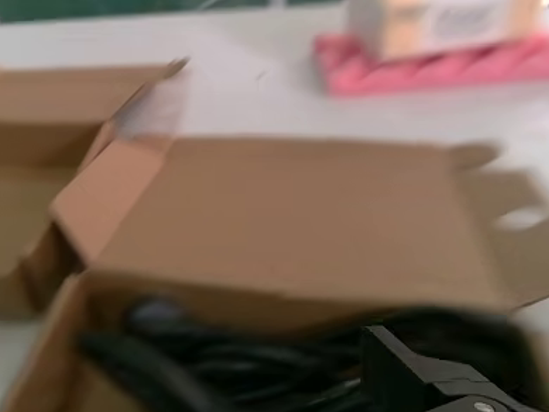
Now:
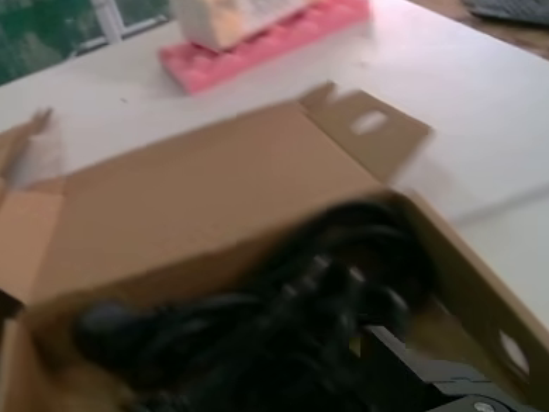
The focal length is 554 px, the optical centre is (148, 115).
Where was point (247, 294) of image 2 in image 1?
[306, 356]
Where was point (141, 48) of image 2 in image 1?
[298, 25]
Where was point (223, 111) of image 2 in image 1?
[358, 130]
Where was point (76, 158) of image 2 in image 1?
[192, 121]
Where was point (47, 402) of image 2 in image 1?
[79, 364]
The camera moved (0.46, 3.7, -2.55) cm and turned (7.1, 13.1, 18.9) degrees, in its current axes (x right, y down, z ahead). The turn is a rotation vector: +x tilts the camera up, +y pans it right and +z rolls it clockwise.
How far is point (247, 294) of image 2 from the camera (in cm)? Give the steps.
Match in image 1: (306, 356)
Lens distortion: small
With the camera's turn undone = (306, 356) rotated by (-7.1, -13.1, -18.9) degrees = (262, 380)
Shift in y = 380 - 294 = 86 px
Pixels from centre = 380 - 115 = 265 px
Depth = (focal length · move down - pixels from centre · move ahead) / shift = (554 · 3.7 - 265 · (-2.55)) / 86 = (2049.8 - (-675.75)) / 86 = 2725.55 / 86 = 31.7 cm
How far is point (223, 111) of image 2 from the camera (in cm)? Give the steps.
Match in image 1: (358, 130)
Lens distortion: small
With the camera's turn undone = (358, 130) rotated by (-7.1, -13.1, -18.9) degrees = (230, 150)
Shift in y = 150 - 111 = 39 px
Pixels from centre = 150 - 115 = 35 px
Depth = (focal length · move down - pixels from centre · move ahead) / shift = (554 · 3.7 - 35 · (-2.55)) / 39 = (2049.8 - (-89.25)) / 39 = 2139.05 / 39 = 54.8 cm
